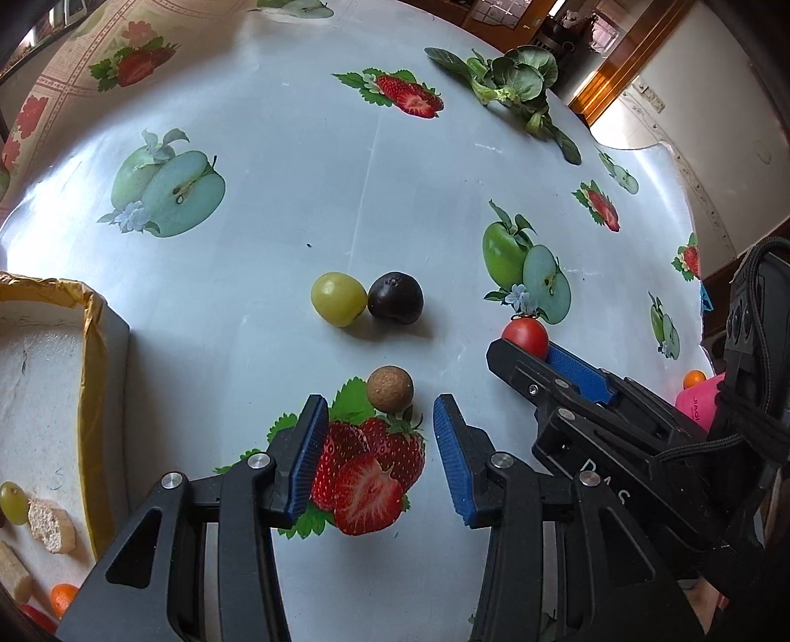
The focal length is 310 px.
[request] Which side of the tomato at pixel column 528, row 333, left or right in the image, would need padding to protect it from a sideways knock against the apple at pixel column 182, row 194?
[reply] Left
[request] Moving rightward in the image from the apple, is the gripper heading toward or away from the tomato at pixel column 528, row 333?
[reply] Toward
